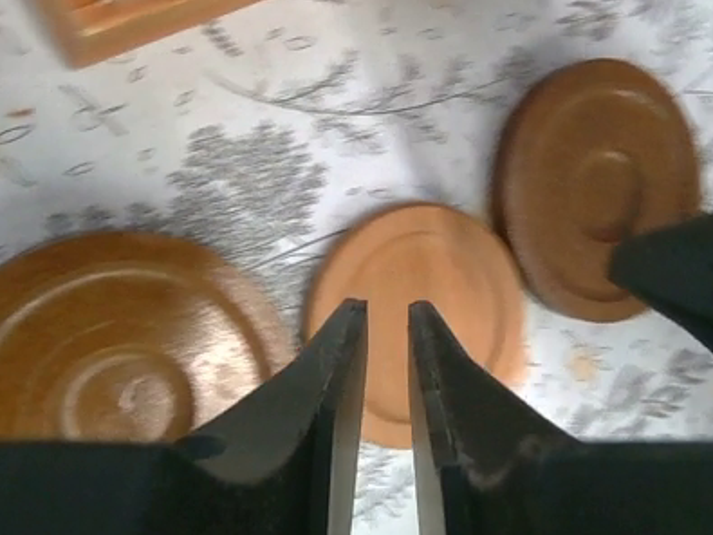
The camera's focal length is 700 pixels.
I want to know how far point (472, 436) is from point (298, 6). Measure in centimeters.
19.0

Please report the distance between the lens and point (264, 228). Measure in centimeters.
23.5

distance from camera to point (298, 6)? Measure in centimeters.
23.3

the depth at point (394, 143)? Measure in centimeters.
25.2

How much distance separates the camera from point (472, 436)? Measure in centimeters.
7.8

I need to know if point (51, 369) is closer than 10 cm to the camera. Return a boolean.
false

